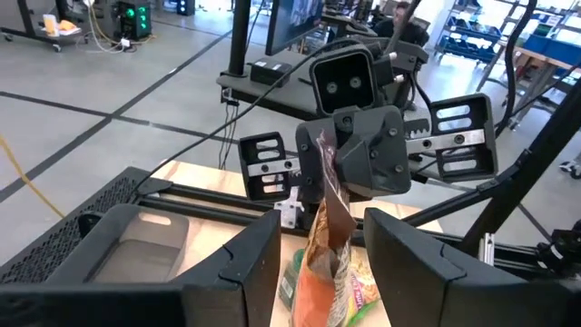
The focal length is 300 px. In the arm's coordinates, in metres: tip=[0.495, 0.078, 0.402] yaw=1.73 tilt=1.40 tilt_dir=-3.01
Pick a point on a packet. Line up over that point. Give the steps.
Packet: pixel (336, 292)
Going straight down, the gripper lands at: (309, 254)
Error right in the image ~ 0.014 m
Error up in the image ~ -0.005 m
Image right, in the arm's axes = (cos(yaw), sin(yaw)) = (cos(1.73), sin(1.73)) = (-0.159, 0.987)
Image up, in the arm's axes = (-sin(yaw), cos(yaw)) = (-0.987, -0.159)
Move = error right * image right + error up * image up = 0.014 * (-0.159, 0.987) + (-0.005) * (-0.987, -0.159) = (0.003, 0.015) m
Target = tip + move = (0.495, 0.078) + (0.003, 0.015) = (0.498, 0.093) m
Distance to move = sqrt(0.003**2 + 0.015**2) = 0.015 m
Already lined up (within 0.02 m)? 0.015 < 0.02, so yes
